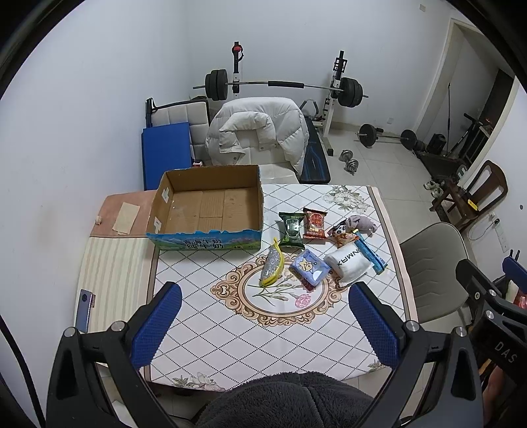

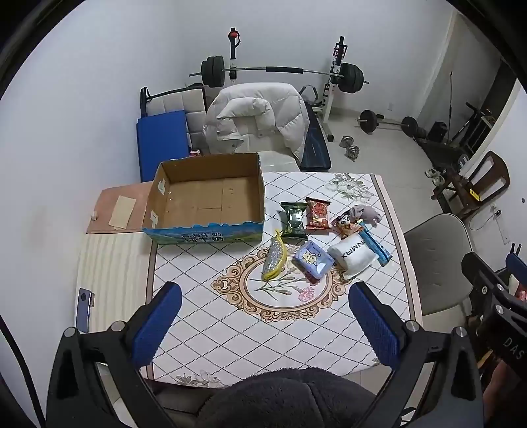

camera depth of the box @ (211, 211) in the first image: 0.64 metres
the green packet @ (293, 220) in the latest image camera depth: 0.55 metres
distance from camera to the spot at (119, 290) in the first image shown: 0.48 metres
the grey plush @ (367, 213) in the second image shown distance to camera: 0.58 metres
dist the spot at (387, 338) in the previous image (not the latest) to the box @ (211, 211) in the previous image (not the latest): 0.63 metres
